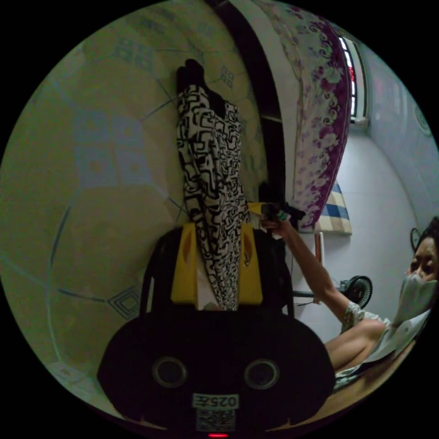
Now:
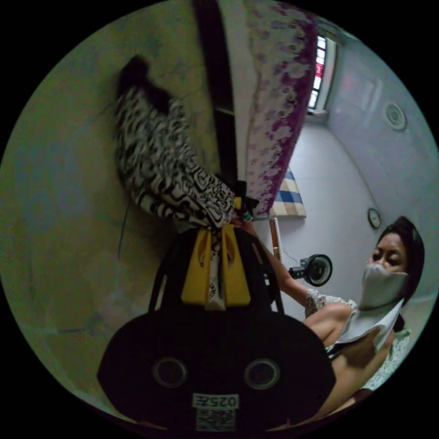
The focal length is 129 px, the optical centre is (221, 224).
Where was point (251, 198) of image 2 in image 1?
[297, 209]
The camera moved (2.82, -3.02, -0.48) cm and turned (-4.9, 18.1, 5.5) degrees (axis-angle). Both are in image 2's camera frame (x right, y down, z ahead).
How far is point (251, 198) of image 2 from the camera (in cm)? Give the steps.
Match in image 1: (297, 209)
Lens distortion: too large to triangulate
Depth ≈ 121.8 cm
